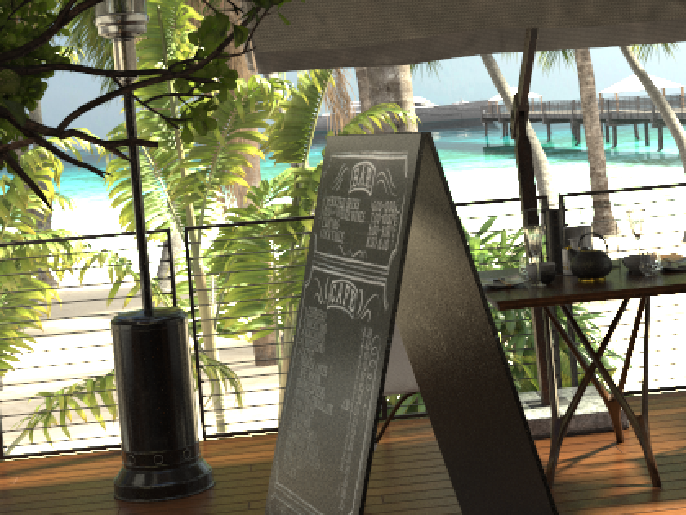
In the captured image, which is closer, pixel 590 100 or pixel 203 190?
pixel 203 190

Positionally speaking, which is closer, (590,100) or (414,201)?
(414,201)

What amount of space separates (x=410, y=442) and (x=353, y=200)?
2.49 meters

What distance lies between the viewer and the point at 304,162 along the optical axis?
1167 centimetres

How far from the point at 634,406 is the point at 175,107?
23.1 feet

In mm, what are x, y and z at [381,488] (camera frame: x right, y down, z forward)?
(151, 888, 5648)

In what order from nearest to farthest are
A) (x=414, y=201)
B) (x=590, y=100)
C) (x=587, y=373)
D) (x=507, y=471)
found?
(x=414, y=201) → (x=507, y=471) → (x=587, y=373) → (x=590, y=100)

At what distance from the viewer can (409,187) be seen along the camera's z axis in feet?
12.1

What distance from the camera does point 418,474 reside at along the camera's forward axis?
5.79 metres

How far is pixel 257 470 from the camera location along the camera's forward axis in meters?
6.12

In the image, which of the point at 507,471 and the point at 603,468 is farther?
the point at 603,468

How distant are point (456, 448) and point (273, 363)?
16.3 m

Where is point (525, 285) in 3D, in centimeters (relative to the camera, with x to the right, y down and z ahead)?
(69, 10, 547)

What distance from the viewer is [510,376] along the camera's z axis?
3.80 m

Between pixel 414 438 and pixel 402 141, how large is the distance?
2.85 metres

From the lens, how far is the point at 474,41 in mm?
6748

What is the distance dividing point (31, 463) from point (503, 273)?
7.68 feet

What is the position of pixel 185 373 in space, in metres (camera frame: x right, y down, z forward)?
(-0.62, 0.46, 5.83)

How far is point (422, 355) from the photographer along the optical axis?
439 centimetres

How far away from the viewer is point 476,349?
3937mm

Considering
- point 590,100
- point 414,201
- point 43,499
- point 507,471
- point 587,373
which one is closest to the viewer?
point 414,201

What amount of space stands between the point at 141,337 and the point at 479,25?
2.09 metres

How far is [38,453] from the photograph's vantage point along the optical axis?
6.72 meters
